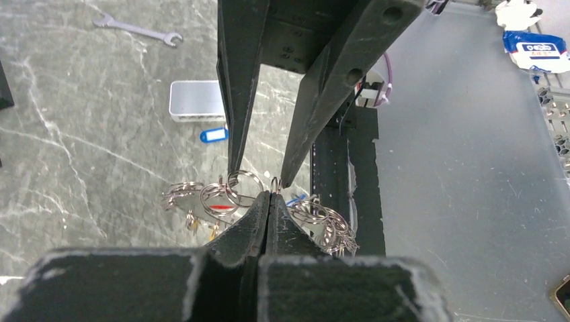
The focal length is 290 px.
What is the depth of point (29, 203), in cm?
42.1
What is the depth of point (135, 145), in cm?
47.4
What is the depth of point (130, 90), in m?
0.510
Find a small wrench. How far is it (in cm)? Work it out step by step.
Position in the image: (107, 23)
Edge pixels: (98, 18), (173, 39)
Size in pixels = √((173 − 98)² + (39 − 18)²) = 78 px
Physical size ≈ 15.2 cm
Depth = focal length × physical size ÷ size in pixels = 290 × 15.2 ÷ 78 = 56.5 cm
